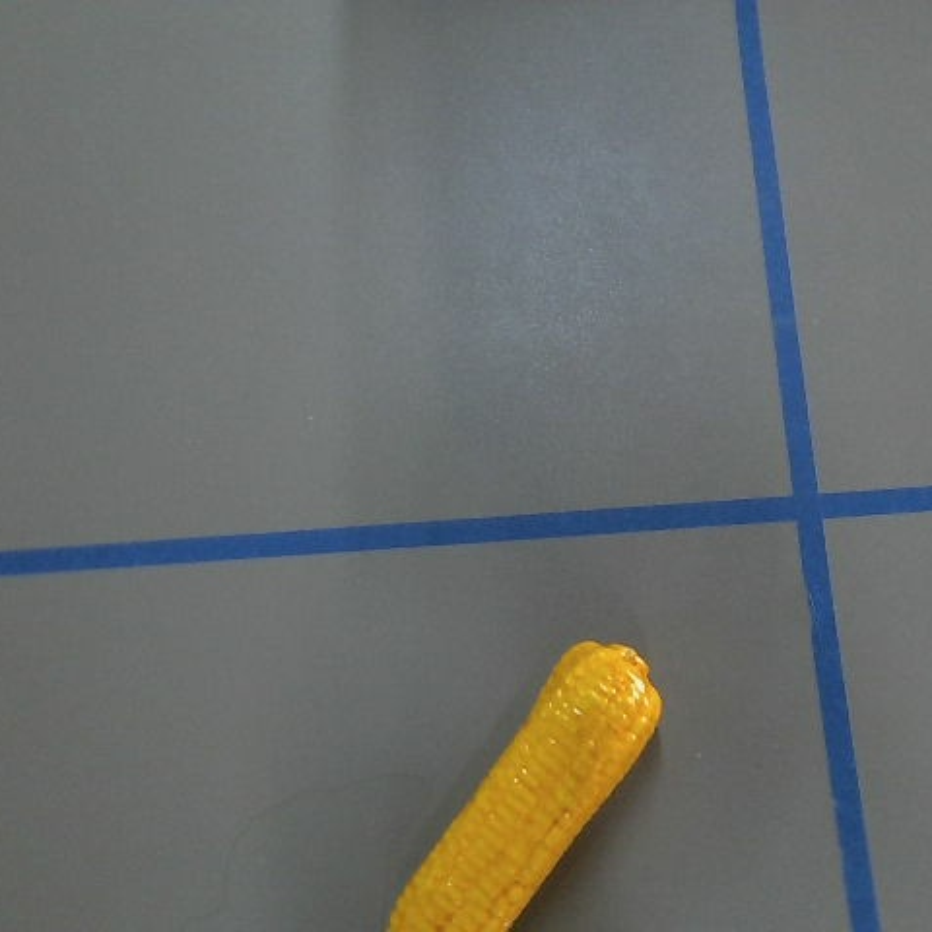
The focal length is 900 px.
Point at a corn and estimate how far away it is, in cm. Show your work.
Pixel: (595, 717)
Endpoints: (489, 775), (575, 834)
Apparent size = sqrt((575 - 489)^2 + (834 - 775)^2) = 104 px
Physical size: about 3.4 cm
Depth = focal length * physical size / apparent size = 900 * 3.4 / 104 = 29.4 cm
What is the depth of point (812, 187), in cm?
36.3
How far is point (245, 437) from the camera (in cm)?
34.1
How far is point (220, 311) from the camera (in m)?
0.36
